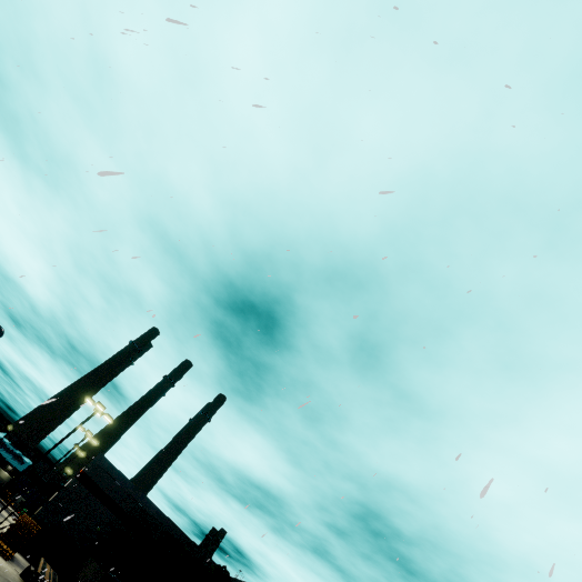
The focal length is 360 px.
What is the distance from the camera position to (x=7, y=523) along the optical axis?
4665 cm

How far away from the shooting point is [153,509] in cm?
4110

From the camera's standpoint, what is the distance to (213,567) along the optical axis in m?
41.0

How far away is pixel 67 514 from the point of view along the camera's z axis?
3727 centimetres

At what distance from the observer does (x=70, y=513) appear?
123 ft

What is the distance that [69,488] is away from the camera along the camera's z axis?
126ft
